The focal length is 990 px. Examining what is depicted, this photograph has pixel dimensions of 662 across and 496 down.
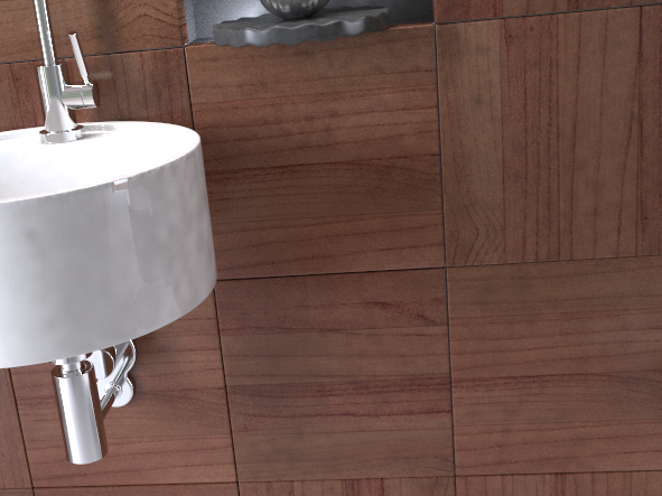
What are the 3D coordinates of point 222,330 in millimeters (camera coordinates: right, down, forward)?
(-152, 116, 1380)

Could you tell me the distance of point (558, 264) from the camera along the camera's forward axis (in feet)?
4.35

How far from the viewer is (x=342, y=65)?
4.13ft

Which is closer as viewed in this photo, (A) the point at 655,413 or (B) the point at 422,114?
(B) the point at 422,114

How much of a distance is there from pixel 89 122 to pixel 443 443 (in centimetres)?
66

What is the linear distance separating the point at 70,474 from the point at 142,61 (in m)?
0.63

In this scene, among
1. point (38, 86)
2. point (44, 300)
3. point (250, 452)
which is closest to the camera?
point (44, 300)

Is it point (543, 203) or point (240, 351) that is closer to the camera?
point (543, 203)

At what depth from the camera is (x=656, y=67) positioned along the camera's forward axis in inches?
48.9

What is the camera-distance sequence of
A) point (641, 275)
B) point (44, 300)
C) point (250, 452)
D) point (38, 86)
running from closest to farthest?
point (44, 300), point (38, 86), point (641, 275), point (250, 452)

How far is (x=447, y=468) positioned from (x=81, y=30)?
2.58 feet

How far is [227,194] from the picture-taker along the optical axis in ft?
4.32

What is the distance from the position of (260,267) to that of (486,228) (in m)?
0.30

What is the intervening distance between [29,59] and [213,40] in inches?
9.5

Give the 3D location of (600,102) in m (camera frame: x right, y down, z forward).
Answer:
(0.33, -0.18, 1.26)

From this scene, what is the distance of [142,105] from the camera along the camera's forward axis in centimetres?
129

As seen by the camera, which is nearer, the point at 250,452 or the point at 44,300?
the point at 44,300

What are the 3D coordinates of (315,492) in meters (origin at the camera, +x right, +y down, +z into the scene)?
(-0.02, 0.36, 1.45)

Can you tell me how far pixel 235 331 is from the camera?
1380mm

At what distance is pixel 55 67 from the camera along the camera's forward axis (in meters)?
1.21

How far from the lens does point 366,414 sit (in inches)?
55.4

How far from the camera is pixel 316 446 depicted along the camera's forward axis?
1.43 meters

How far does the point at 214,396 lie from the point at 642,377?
0.59 m
